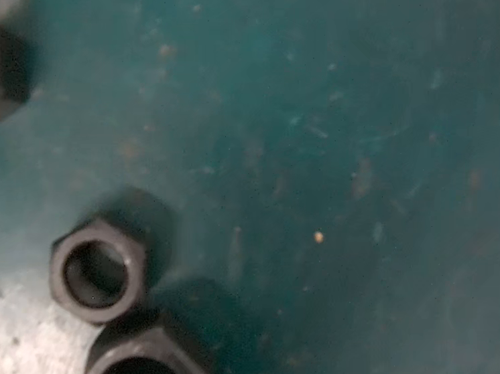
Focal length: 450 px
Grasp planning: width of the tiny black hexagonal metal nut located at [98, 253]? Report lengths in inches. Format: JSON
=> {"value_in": 0.8}
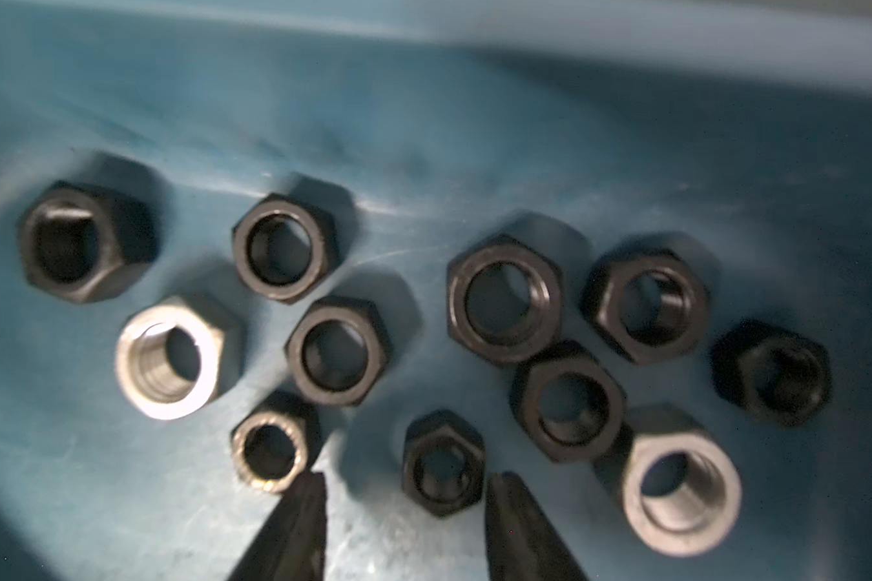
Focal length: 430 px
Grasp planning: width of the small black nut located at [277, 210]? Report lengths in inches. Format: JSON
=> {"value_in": 0.9}
